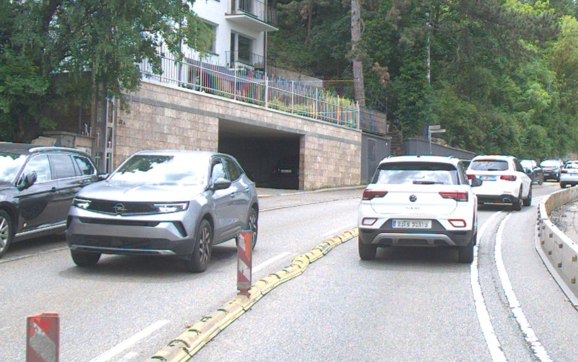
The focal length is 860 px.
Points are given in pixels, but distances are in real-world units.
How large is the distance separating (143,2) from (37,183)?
8.87m

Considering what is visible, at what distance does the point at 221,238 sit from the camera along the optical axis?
12251 mm

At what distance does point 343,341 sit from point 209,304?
2.12 m

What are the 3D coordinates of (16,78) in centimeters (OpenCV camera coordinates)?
(-607, -219, 1994)

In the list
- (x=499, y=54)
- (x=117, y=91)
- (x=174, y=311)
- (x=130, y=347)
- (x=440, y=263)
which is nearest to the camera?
(x=130, y=347)

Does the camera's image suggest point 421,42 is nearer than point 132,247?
No

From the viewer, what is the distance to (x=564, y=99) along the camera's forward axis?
250ft

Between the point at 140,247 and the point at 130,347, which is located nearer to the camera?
the point at 130,347

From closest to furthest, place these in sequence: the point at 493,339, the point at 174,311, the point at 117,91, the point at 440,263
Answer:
1. the point at 493,339
2. the point at 174,311
3. the point at 440,263
4. the point at 117,91

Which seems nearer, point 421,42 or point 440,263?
point 440,263

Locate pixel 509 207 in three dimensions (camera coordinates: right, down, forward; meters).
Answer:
(7.20, 0.84, 27.73)

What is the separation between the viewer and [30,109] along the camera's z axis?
875 inches

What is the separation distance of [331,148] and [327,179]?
1330 mm

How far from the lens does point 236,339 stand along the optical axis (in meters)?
7.40

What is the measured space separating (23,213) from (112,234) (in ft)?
5.00

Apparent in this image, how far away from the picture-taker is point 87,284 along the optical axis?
10.2m

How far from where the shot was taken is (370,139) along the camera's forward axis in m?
41.1

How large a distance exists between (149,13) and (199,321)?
14073 mm

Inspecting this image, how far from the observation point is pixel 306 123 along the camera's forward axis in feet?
115

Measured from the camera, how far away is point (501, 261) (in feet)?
42.9

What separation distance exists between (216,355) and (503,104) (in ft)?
192

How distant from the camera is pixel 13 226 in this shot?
40.2 ft

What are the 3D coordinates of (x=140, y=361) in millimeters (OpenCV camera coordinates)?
(-1095, 1272, 6569)
